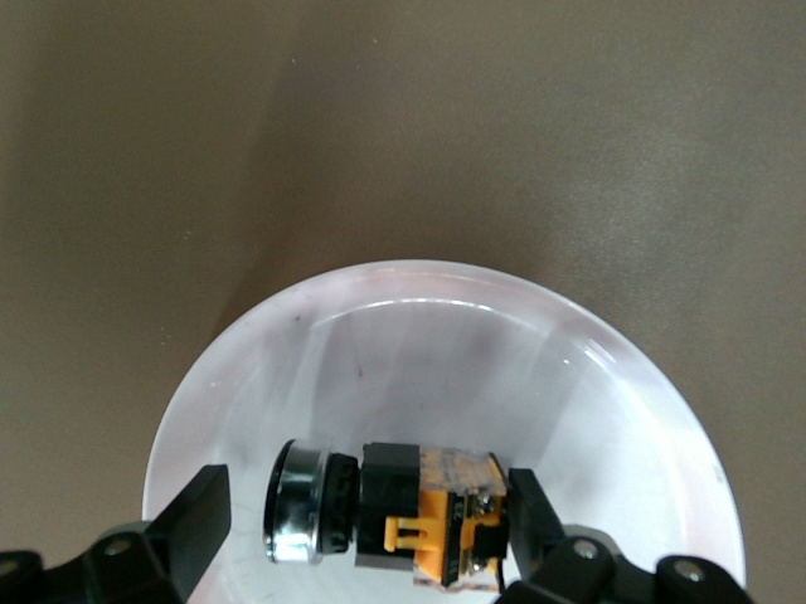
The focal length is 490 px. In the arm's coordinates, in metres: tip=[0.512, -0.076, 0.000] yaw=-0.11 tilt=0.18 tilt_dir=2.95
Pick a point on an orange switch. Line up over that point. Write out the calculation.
Orange switch: at (416, 516)
Going straight down, the gripper lands at: (374, 481)
Offset right in the picture ≈ 0.019 m
Offset up in the picture ≈ 0.007 m, ignoring height (the point only appears below the landing spot because of the viewpoint)
Picture right, in the arm's axes = (cos(yaw), sin(yaw)) = (cos(-0.11), sin(-0.11)) = (0.994, -0.110)
Picture up, in the arm's axes = (-sin(yaw), cos(yaw)) = (0.110, 0.994)
Move = offset right × picture right + offset up × picture up = 0.019 × (0.994, -0.110) + 0.007 × (0.110, 0.994) = (0.020, 0.005) m
New position = tip + move = (0.512, -0.076) + (0.020, 0.005) = (0.532, -0.071) m
Length of the move = √(0.020² + 0.005²) = 0.021 m
Lined up already (within 0.02 m)? 0.021 ≥ 0.02, so no
